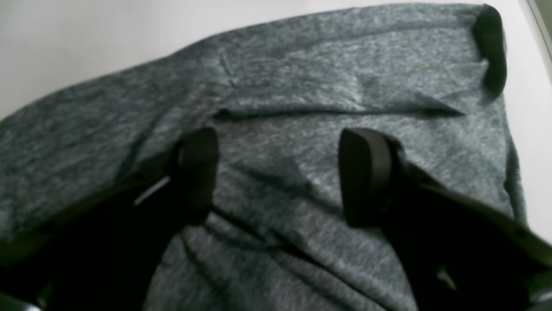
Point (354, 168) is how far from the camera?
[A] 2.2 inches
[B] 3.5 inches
B
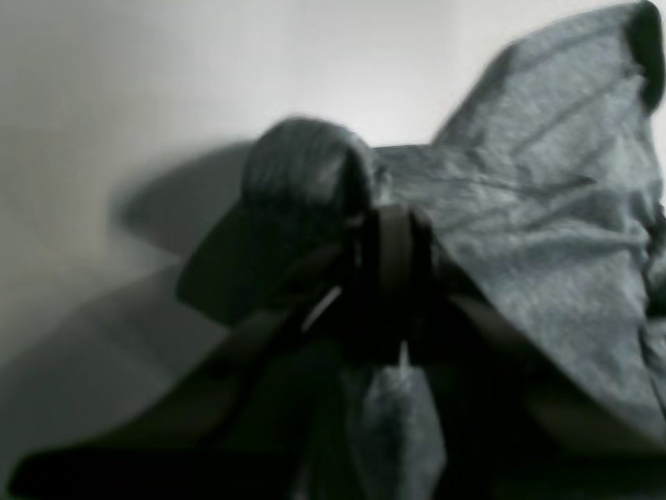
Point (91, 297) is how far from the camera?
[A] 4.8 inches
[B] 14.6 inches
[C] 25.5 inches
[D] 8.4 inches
A
